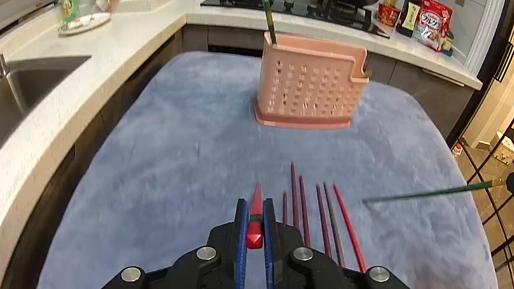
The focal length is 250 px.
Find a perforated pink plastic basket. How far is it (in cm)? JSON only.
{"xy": [310, 85], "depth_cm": 37.6}
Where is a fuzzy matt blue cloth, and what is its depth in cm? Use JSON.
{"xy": [173, 142], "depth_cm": 36.8}
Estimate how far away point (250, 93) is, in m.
0.490
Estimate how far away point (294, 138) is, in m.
0.409
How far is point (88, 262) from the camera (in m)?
0.211
